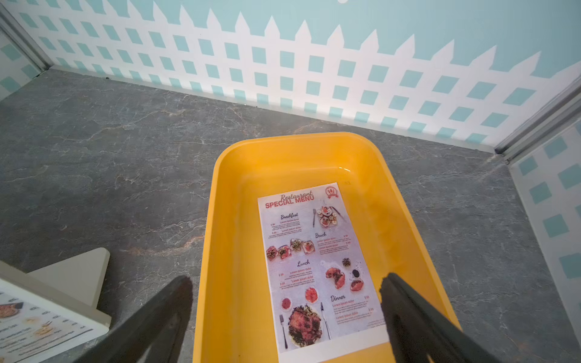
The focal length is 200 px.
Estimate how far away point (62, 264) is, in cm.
28.1
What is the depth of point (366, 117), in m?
0.480
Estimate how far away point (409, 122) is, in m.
0.461
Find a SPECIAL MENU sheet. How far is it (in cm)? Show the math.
Location: (314, 267)
Edges: (269, 283), (366, 264)
Apparent size = √((366 - 269)² + (283 - 264)²) = 99 px
Physical size ≈ 14.1 cm
Depth = focal length × physical size / apparent size = 200 × 14.1 / 99 = 28.5 cm
